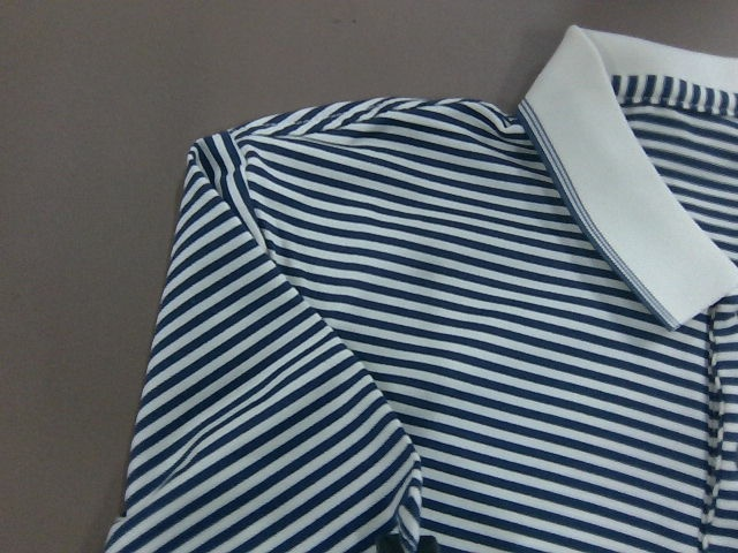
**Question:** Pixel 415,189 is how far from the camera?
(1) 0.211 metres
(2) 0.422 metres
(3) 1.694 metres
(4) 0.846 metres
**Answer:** (1)

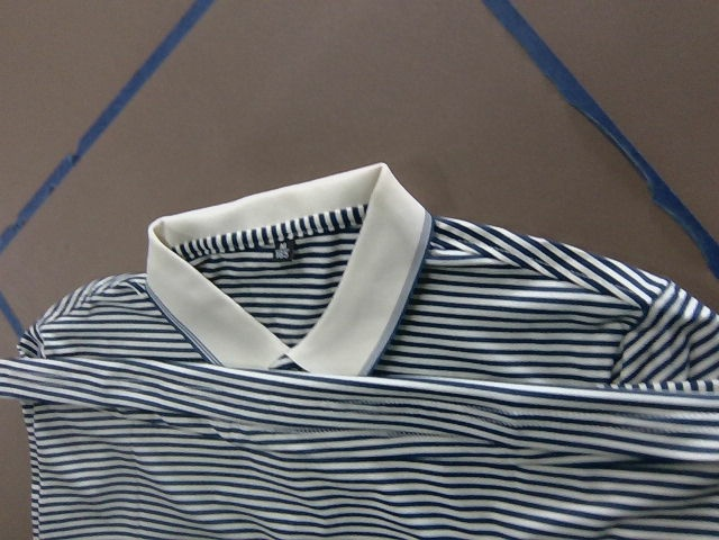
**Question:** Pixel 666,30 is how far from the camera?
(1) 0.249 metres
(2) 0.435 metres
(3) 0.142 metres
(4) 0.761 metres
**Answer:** (1)

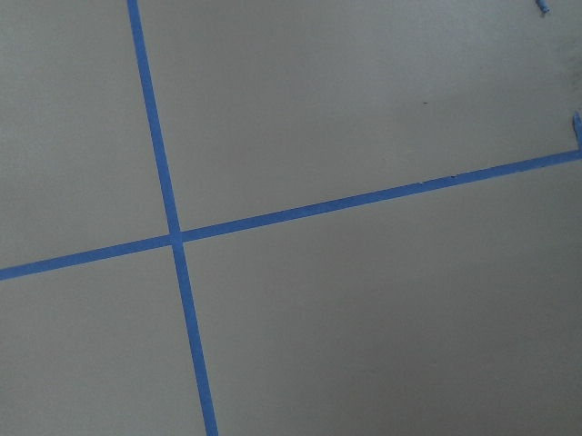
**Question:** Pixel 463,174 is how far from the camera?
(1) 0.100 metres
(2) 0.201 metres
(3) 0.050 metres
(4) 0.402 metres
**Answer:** (4)

